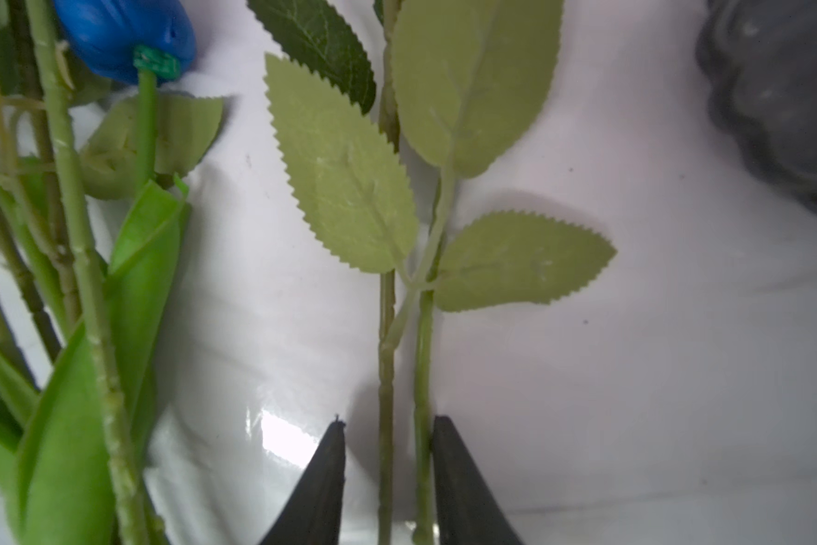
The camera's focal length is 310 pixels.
Which of the bloom at (104, 26) or the thin stem at (116, 424) would a wiper moving downward from the image's top border reach sooner?
the bloom
If the camera image were accidentally flipped horizontally twice, which side of the gripper would the bloom at (104, 26) be on, left or right?
left
